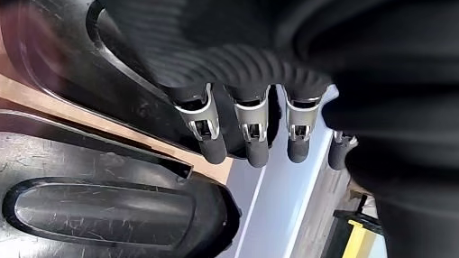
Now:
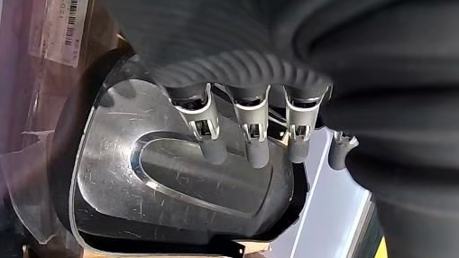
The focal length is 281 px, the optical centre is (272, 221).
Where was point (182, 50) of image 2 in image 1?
on the gripper
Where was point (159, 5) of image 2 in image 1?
on the gripper
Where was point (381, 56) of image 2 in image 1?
on the gripper
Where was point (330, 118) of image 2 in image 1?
on the gripper
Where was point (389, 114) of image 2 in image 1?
on the gripper
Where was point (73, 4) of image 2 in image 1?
out of view
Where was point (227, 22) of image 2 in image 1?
on the gripper
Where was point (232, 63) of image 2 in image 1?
on the gripper
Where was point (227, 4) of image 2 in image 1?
on the gripper
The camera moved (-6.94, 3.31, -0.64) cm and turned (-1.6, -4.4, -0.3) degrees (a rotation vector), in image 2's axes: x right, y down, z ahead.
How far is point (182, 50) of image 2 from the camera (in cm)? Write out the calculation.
Same point in image 1: it moves with the camera, so can't triangulate
Estimated depth: about 7.9 cm
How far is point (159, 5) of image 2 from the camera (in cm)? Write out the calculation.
Same point in image 1: it moves with the camera, so can't triangulate
Estimated depth: about 6.7 cm
